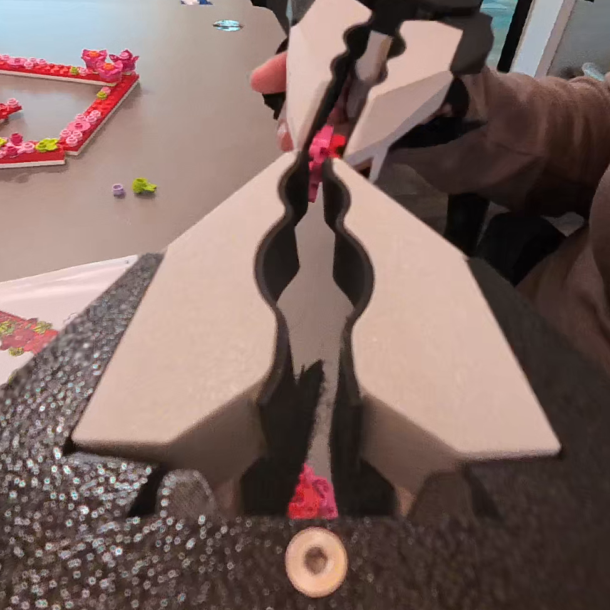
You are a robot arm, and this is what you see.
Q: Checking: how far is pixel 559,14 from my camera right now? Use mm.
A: 1887 millimetres.
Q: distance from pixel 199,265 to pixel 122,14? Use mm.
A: 586 millimetres.
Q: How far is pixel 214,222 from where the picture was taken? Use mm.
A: 104 millimetres.
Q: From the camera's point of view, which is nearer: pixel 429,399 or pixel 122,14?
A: Pixel 429,399.
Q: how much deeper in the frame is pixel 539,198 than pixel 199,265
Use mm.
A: 264 millimetres.
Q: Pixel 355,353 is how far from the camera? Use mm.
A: 79 millimetres.
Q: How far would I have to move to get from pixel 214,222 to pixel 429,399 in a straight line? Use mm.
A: 56 millimetres.
